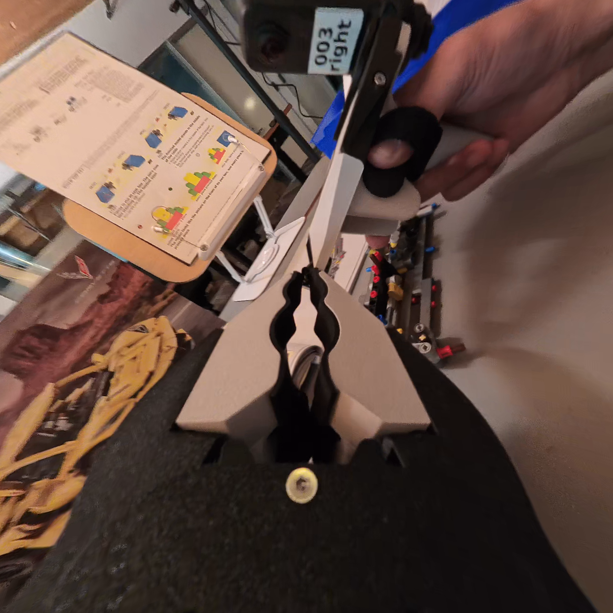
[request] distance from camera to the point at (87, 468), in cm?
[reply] ~29.7cm.
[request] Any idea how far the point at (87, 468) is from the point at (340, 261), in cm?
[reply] ~39.2cm.
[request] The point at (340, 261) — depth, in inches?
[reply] ~13.7in.
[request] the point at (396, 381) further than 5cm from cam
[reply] Yes.
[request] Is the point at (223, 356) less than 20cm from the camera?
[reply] Yes.
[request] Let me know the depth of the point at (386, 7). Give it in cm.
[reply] ~14.1cm.
